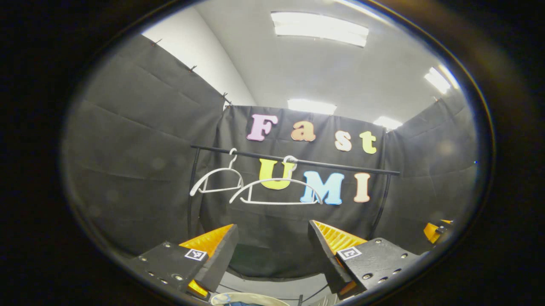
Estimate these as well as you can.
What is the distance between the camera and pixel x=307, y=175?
About 1133 millimetres
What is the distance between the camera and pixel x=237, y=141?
About 1382 millimetres
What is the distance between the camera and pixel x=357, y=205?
About 919 millimetres
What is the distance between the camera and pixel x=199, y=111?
About 1181 millimetres
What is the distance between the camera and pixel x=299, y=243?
About 907 millimetres
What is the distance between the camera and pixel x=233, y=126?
About 1440 millimetres
